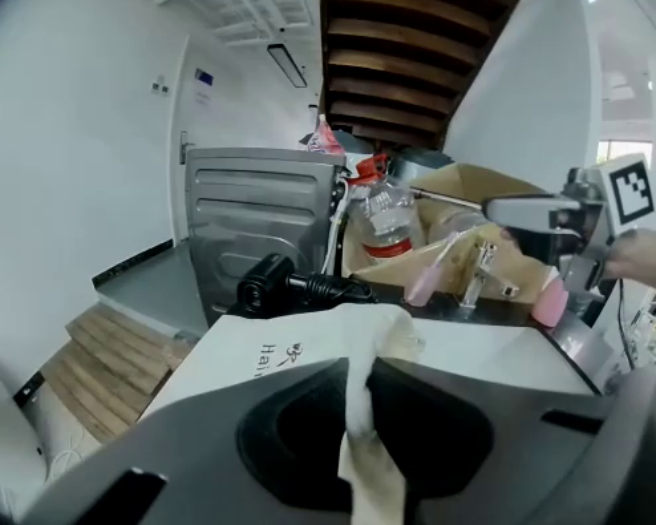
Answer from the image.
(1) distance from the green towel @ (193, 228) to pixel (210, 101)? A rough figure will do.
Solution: I can't answer that: there isn't a green towel in the photo.
(2) Point to the matte black hair dryer, then give the depth in cm.
Solution: (270, 285), 33 centimetres
(3) Which has the larger distance to the camera, pixel (526, 152) or pixel (379, 160)?
Solution: pixel (526, 152)
